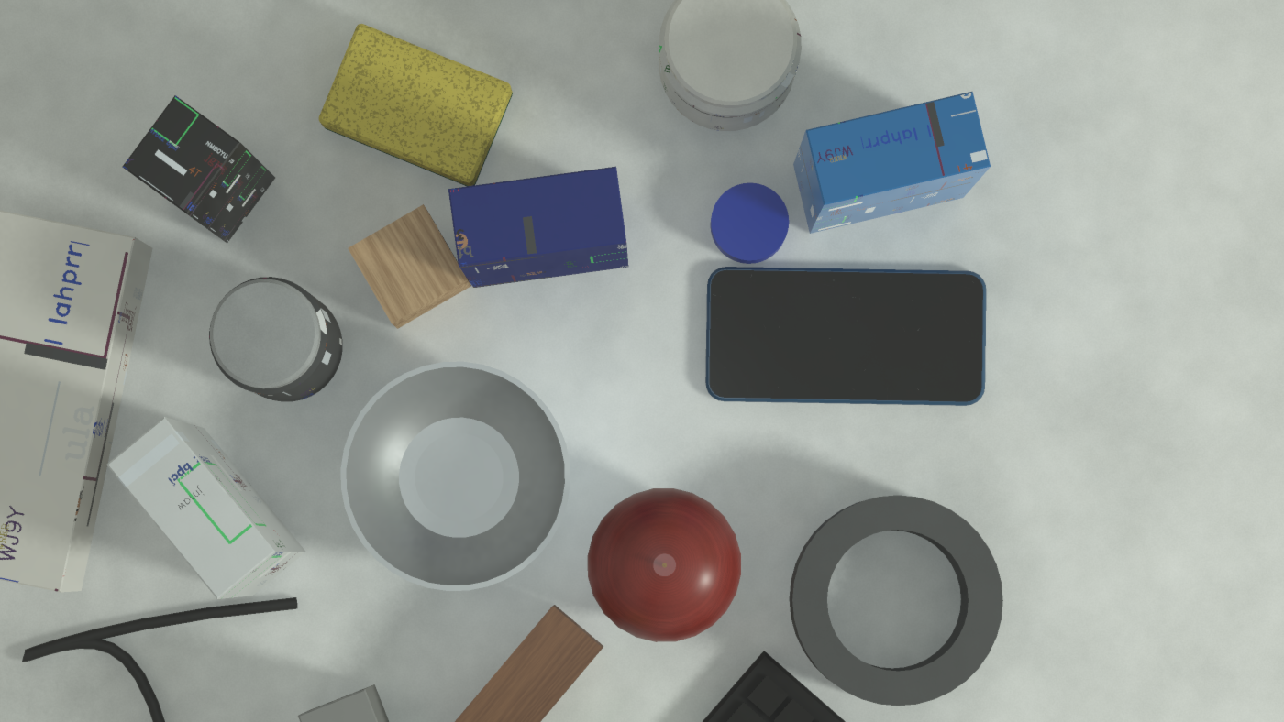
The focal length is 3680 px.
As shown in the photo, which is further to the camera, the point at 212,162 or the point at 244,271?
the point at 244,271

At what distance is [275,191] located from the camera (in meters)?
2.042

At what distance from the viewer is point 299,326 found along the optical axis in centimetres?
191.2

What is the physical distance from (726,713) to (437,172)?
33.7 centimetres

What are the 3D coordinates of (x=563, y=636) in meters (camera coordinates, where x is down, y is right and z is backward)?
(0.149, -0.042, -1.987)

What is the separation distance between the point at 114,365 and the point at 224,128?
0.153 meters

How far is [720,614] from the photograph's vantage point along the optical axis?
6.497ft

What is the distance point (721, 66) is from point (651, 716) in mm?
363

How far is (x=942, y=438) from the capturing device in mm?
2034

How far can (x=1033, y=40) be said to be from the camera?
2045 millimetres

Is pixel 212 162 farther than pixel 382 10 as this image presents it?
No

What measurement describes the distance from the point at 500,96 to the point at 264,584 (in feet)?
0.974

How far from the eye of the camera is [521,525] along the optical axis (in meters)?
2.019

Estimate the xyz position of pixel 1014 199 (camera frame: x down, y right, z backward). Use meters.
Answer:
(-0.090, 0.207, -2.041)

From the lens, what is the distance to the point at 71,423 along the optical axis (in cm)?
196.4

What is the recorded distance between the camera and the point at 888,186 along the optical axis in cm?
187.3
